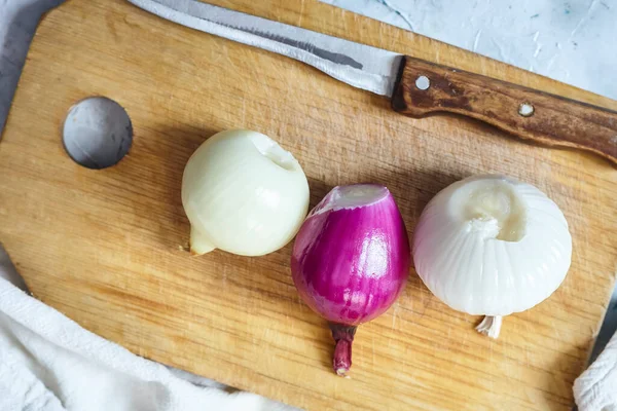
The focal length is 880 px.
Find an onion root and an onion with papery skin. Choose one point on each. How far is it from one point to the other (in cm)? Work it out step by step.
Onion root: pixel (342, 347), depth ~ 41.4 cm
Onion with papery skin: pixel (351, 260), depth ~ 38.5 cm
Offset in the image plane ~ 4.3 cm
Depth offset = 41.4 - 38.5 = 2.9 cm
Distance = sqrt(offset in the image plane**2 + depth offset**2) = sqrt(4.3**2 + 2.9**2) = 5.2 cm
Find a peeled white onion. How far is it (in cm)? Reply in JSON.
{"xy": [492, 247], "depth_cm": 37.9}
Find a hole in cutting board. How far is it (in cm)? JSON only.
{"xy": [97, 133], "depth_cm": 43.8}
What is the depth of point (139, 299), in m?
0.424
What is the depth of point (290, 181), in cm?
39.0
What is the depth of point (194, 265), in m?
0.424
